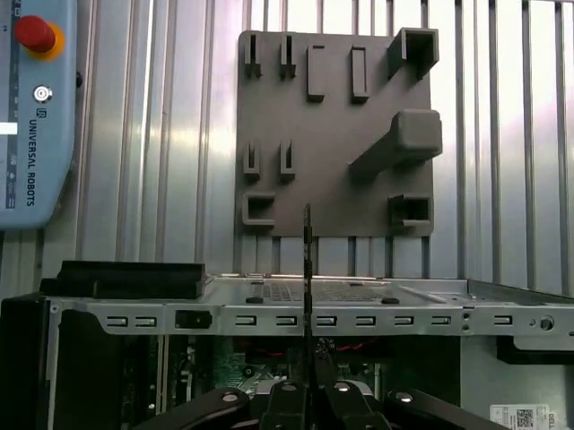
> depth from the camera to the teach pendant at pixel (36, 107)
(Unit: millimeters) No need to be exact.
319 millimetres
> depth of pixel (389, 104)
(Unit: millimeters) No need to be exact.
376 millimetres
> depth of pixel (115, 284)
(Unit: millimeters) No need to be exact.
210 millimetres
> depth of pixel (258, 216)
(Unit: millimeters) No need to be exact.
349 millimetres
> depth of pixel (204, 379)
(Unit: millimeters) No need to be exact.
301 millimetres
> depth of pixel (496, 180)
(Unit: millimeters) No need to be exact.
386 millimetres
